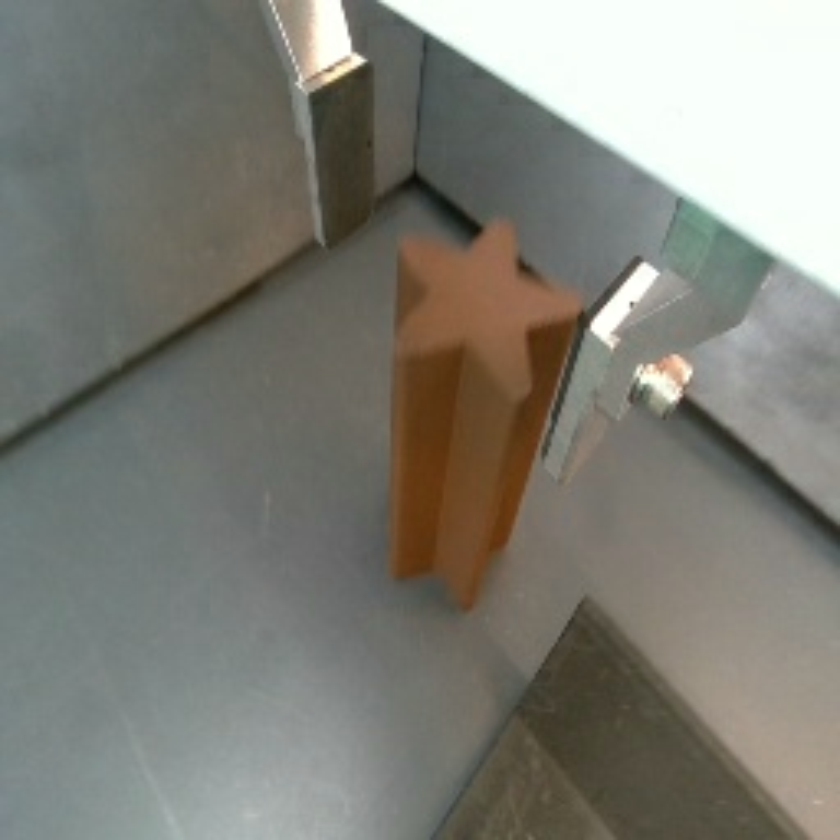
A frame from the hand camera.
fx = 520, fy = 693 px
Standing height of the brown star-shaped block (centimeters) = 10.1
